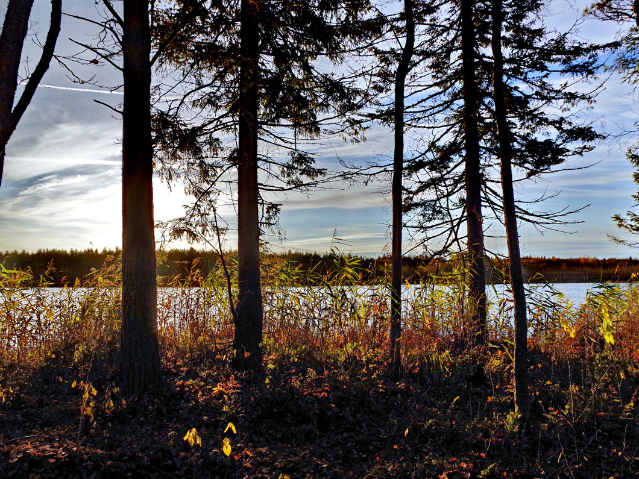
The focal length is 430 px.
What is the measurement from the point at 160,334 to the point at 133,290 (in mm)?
3028

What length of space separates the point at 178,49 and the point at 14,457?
650 cm

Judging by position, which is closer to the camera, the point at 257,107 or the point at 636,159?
the point at 257,107

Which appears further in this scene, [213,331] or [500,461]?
[213,331]

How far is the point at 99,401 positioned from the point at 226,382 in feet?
5.39

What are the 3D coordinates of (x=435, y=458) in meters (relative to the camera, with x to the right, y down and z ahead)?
(1.18, 2.22, 4.34)

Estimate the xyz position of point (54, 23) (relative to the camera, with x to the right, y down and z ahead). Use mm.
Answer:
(-2538, -2075, 4184)

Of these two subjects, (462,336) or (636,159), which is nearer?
(462,336)

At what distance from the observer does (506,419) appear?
5041 millimetres

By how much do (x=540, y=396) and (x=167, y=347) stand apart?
639cm

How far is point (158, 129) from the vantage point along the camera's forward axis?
24.7ft

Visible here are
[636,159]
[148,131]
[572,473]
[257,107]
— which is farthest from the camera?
[636,159]

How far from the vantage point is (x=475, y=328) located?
7758 millimetres

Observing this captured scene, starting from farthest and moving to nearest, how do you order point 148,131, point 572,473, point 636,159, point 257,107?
1. point 636,159
2. point 257,107
3. point 148,131
4. point 572,473

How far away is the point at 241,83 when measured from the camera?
711cm

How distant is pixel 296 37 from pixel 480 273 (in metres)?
5.94

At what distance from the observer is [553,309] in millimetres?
7760

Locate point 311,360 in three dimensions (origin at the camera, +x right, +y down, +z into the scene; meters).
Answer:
(-0.12, 2.04, 7.28)

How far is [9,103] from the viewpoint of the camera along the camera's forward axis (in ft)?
11.9

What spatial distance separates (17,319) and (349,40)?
7931 millimetres

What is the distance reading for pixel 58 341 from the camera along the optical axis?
26.4ft

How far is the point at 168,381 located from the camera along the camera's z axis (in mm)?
6298

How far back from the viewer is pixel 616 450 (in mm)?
4580
